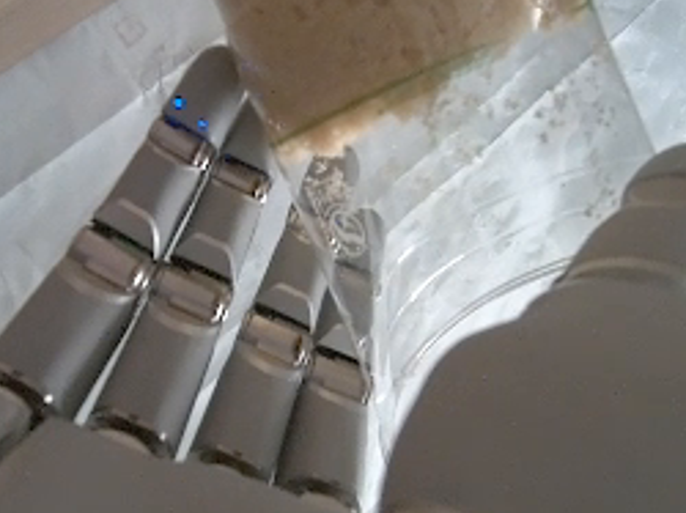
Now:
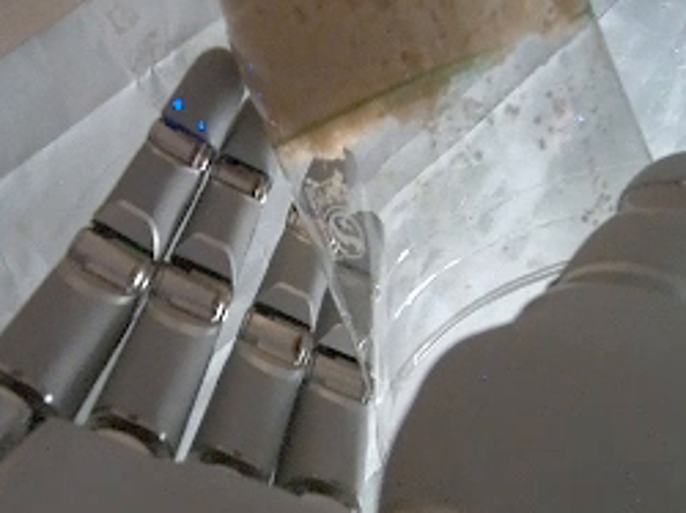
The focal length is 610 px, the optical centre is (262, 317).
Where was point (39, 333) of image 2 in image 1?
on the gripper
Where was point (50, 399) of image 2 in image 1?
on the gripper
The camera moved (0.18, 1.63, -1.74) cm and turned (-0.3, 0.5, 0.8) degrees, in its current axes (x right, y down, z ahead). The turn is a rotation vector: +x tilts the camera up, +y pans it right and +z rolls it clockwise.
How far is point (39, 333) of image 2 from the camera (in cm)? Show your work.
Same point in image 1: it moves with the camera, so can't triangulate
Depth by eye: about 10.0 cm
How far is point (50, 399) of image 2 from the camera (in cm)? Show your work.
Same point in image 1: it moves with the camera, so can't triangulate
Depth by eye: about 9.5 cm
